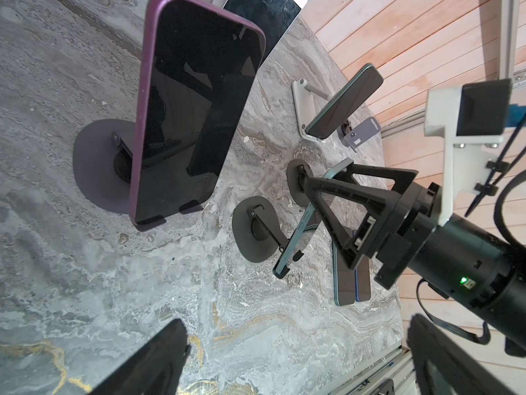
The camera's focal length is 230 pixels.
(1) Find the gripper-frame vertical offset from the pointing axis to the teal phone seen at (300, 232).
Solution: 5.5 cm down
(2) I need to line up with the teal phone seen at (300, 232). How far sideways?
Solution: 0.7 cm right
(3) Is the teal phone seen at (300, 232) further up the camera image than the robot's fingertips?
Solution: yes
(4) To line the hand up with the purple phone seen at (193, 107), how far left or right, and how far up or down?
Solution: 6.1 cm left, 7.3 cm up
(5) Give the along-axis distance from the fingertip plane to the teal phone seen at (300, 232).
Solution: approximately 14.7 cm
